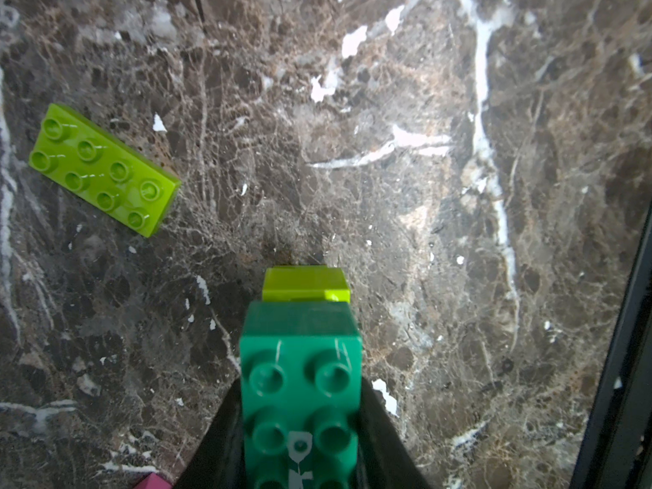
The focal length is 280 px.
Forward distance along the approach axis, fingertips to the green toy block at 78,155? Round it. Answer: 7 centimetres ahead.
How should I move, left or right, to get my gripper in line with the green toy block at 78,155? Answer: The green toy block at 78,155? left.
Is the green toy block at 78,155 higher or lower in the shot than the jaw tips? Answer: The green toy block at 78,155 is higher in the shot.
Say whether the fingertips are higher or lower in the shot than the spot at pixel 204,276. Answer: In the shot, the fingertips appear lower than the spot at pixel 204,276.
